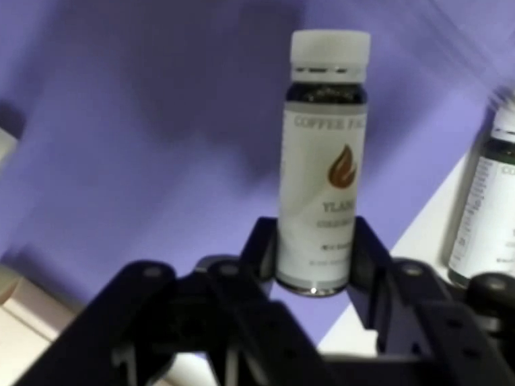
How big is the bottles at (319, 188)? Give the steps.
Actual size: about 7.8 cm
Endpoints: (313, 297), (330, 30)
Apparent size = sqrt((330 - 313)^2 + (297 - 30)^2) = 268 px
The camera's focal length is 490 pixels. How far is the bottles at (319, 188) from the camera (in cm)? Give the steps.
Distance = focal length * actual size / apparent size = 490 * 7.8 / 268 = 14.3 cm
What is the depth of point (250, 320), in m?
0.099
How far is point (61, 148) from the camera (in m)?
0.195
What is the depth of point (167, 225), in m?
0.209
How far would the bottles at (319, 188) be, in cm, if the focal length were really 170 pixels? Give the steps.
Distance = focal length * actual size / apparent size = 170 * 7.8 / 268 = 4.9 cm
